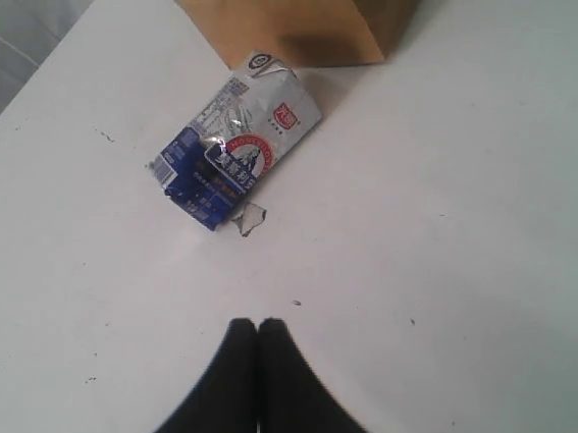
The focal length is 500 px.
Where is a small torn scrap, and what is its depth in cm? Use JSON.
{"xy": [253, 216], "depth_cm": 30.4}
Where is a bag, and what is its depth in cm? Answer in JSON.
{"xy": [307, 33], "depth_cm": 30.3}
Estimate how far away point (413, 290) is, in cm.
22.5
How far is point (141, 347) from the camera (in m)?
0.304
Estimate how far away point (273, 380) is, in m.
0.088
